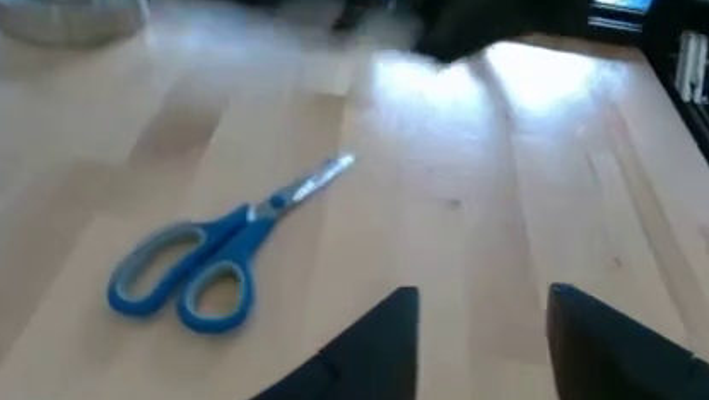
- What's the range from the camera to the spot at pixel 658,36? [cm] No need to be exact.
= 61
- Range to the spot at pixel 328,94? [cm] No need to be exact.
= 49
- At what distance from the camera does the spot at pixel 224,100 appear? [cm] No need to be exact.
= 47
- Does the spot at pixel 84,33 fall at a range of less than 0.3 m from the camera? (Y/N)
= N
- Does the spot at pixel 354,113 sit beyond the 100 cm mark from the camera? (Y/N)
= N
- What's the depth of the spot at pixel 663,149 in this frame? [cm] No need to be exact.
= 48
